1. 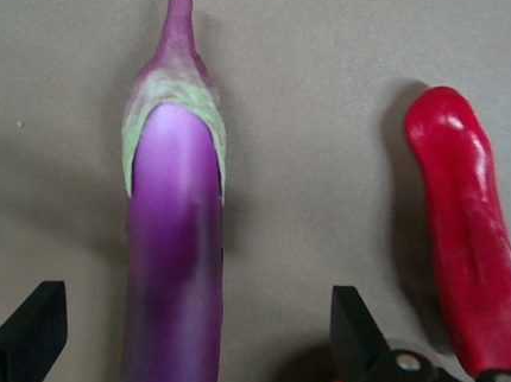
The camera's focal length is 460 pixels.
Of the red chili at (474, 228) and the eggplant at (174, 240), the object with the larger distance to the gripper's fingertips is the red chili.
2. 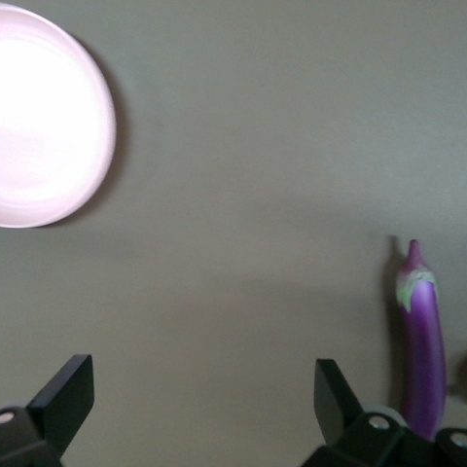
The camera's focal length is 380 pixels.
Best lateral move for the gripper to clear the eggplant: left.
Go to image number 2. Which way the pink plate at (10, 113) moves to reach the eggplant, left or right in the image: right.
